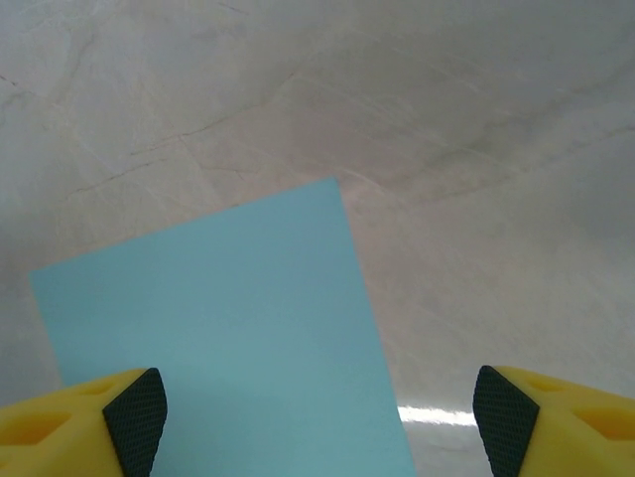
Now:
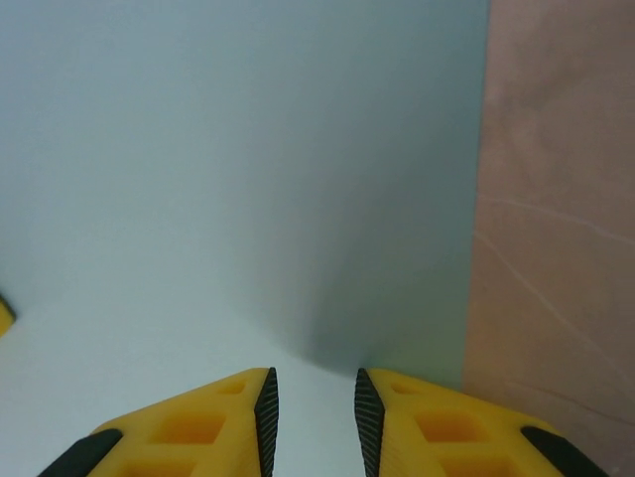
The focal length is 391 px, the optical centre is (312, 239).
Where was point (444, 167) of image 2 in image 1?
[261, 299]
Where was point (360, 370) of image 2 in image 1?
on the gripper
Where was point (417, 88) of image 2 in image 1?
[245, 270]
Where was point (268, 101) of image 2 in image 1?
[185, 276]
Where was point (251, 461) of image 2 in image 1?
on the gripper
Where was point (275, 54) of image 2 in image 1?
[186, 256]
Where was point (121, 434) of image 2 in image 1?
on the gripper
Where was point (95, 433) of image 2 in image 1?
on the gripper
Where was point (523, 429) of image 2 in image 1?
on the gripper
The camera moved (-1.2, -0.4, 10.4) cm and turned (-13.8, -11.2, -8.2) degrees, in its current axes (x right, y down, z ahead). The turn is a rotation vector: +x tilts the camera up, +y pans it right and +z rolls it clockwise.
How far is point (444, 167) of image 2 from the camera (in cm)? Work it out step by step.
Match in image 1: (261, 299)
Lens distortion: small
Without the rotation = (261, 299) rotated by (13.8, 11.2, 8.2) degrees = (337, 202)
Parallax in x = 337 - 444 = -107 px
Pixels from centre = 337 - 312 = 25 px
Depth = (focal length * move right - pixels from centre * move ahead) / parallax = (391 * (-1.2) - 25 * 10.4) / (-107) = (-469.2 - 260) / (-107) = -729.2 / (-107) = 6.8 cm
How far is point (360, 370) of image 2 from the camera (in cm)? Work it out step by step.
Match in image 1: it moves with the camera, so can't triangulate
Estimated depth ≈ 8.9 cm
